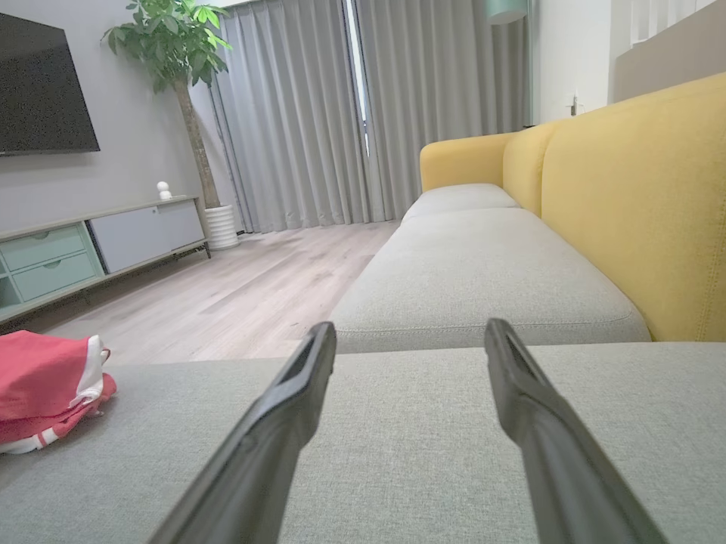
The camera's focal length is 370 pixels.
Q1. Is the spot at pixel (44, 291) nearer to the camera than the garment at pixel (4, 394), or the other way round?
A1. the garment at pixel (4, 394)

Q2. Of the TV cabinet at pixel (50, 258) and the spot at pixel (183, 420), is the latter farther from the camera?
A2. Nope

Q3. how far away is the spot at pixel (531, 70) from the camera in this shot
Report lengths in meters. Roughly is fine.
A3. The camera is 3.00 m from the spot at pixel (531, 70).

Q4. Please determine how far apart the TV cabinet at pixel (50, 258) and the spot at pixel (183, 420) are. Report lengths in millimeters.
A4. About 2118 mm apart.

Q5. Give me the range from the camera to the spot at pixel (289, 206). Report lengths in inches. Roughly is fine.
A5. Estimated at 156 in.

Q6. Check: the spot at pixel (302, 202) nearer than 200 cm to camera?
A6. Nope

